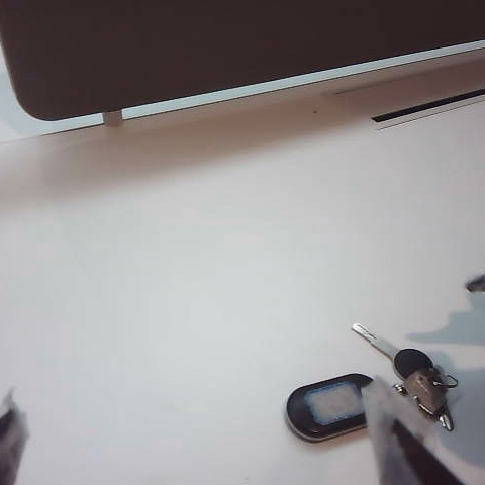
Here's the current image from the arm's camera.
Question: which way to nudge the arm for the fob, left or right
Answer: Right

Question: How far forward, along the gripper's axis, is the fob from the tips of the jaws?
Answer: 5.9 inches

